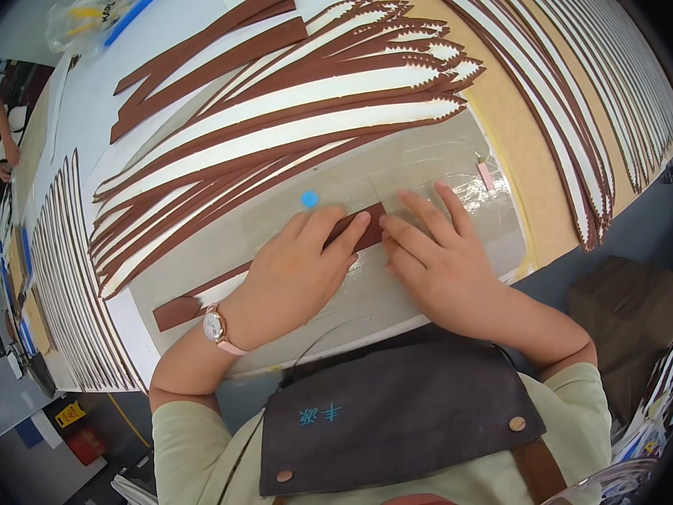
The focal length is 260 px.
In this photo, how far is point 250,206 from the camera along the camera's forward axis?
27.2 centimetres

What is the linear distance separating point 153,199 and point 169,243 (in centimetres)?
7.0

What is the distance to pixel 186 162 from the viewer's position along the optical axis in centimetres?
22.7

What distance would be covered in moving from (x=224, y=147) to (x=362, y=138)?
138 mm

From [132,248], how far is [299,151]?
26.6 centimetres

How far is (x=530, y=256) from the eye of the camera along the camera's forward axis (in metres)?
0.237

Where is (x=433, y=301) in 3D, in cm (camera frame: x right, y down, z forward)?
(7.8, 3.9, 19.7)

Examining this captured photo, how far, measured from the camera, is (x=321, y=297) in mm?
221

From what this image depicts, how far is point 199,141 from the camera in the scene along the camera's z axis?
0.223 meters

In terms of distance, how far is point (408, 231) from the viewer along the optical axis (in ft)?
0.689

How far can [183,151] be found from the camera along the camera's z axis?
22.8 centimetres

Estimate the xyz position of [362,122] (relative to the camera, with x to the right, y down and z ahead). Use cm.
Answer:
(2.6, -12.4, 22.6)

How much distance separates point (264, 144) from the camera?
22.7 cm

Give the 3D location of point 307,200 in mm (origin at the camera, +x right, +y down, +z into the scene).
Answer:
(-29, -53, 259)

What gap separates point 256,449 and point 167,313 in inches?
9.63

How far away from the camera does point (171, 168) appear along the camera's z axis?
0.230 m
